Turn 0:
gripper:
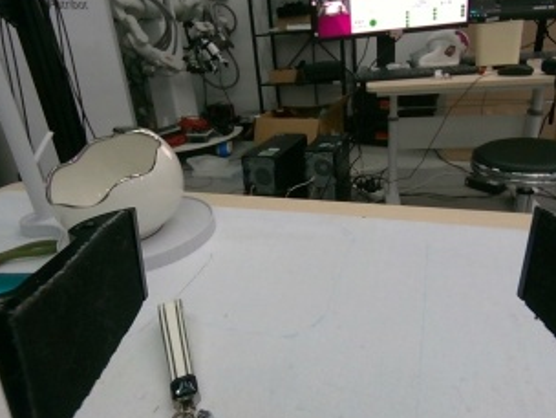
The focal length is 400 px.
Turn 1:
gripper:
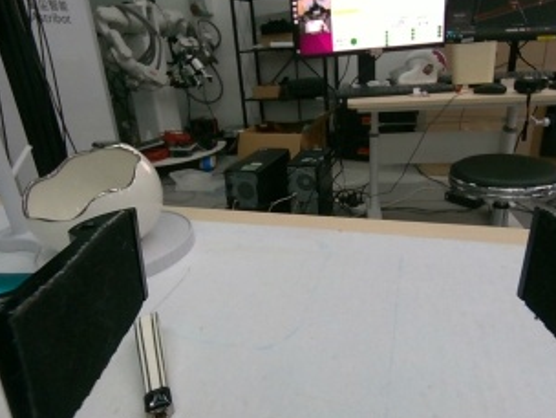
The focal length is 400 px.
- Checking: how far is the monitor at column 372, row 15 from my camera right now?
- around 155.5 centimetres
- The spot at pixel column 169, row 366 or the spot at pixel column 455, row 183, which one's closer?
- the spot at pixel column 169, row 366
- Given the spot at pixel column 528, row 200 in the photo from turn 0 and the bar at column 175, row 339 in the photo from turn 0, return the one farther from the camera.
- the spot at pixel column 528, row 200 in the photo from turn 0
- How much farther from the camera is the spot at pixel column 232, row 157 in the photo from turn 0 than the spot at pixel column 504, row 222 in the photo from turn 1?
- 168.6 centimetres
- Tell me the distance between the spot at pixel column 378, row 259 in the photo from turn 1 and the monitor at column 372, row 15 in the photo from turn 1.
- around 144.7 centimetres
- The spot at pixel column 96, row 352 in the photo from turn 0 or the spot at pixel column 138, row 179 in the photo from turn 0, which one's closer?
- the spot at pixel column 96, row 352 in the photo from turn 0
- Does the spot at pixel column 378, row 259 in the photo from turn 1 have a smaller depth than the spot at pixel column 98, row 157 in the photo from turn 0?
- yes
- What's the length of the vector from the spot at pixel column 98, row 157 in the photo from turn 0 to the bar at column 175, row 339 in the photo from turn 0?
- around 26.6 centimetres
